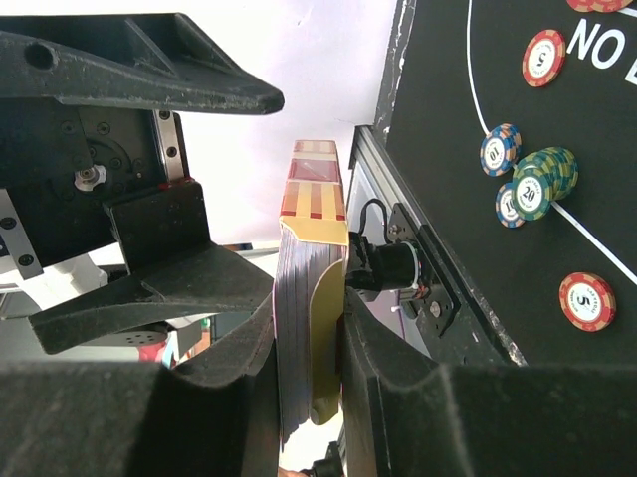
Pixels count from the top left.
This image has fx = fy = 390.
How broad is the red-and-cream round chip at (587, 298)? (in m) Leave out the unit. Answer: 0.038
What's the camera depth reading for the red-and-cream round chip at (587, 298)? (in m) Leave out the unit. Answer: 0.267
